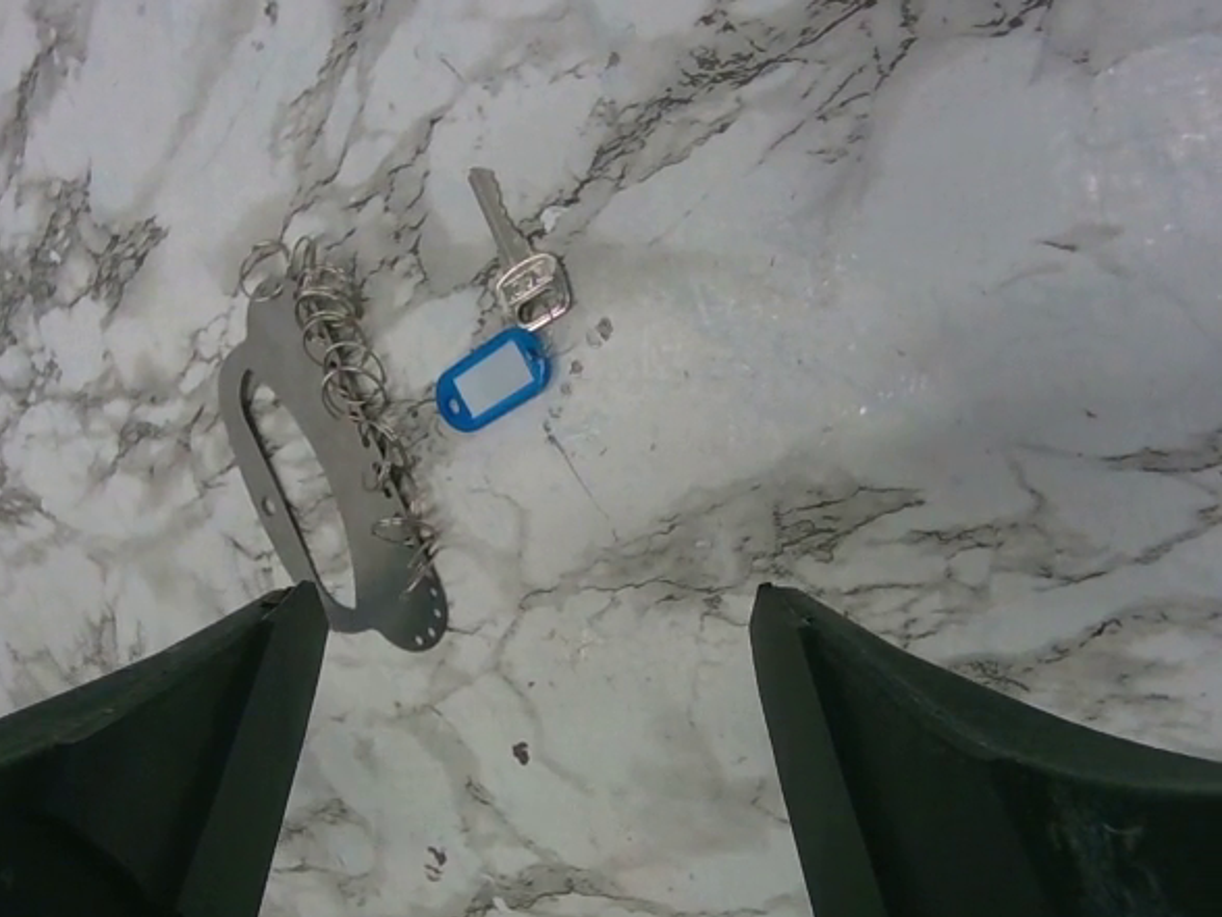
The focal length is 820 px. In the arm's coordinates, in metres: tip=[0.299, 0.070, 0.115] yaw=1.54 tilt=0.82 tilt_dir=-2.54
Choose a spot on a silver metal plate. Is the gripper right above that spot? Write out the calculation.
Silver metal plate: pixel (269, 358)
Going straight down, the gripper lands at: (736, 498)
Offset right in the picture ≈ -0.188 m
Offset up in the picture ≈ 0.037 m
Picture right, in the arm's axes = (cos(yaw), sin(yaw)) = (cos(1.54), sin(1.54)) = (0.031, 1.000)
Picture up, in the arm's axes = (-sin(yaw), cos(yaw)) = (-1.000, 0.031)
Move = offset right × picture right + offset up × picture up = -0.188 × (0.031, 1.000) + 0.037 × (-1.000, 0.031) = (-0.043, -0.187) m
Target = tip + move = (0.299, 0.070) + (-0.043, -0.187) = (0.256, -0.117) m
Distance to move = √((-0.043)² + (-0.187)²) = 0.192 m
Lined up (within 0.02 m)? 0.192 ≥ 0.02, so no
